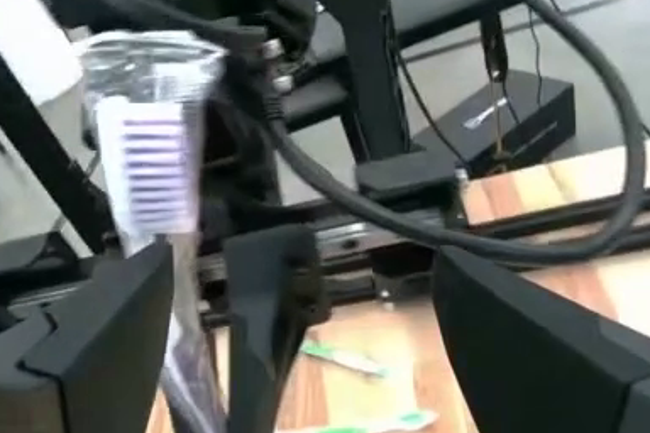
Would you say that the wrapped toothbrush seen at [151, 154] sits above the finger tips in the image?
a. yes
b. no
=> a
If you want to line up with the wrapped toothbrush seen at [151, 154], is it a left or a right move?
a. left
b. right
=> a
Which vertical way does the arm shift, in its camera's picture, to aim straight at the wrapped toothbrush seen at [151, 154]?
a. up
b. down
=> a
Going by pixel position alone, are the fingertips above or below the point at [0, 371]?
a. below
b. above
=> b
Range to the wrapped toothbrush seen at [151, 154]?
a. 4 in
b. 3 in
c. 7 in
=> a
